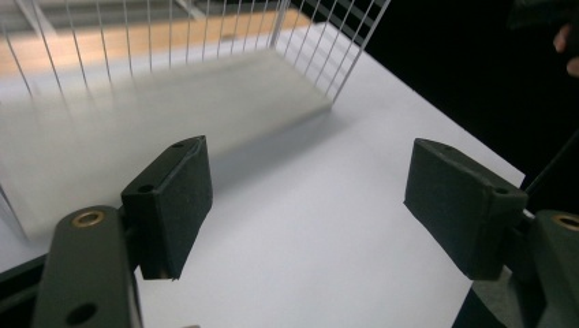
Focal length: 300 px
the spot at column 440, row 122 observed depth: 55.5 centimeters
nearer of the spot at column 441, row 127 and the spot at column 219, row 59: The spot at column 219, row 59
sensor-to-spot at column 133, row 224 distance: 7.2 centimeters
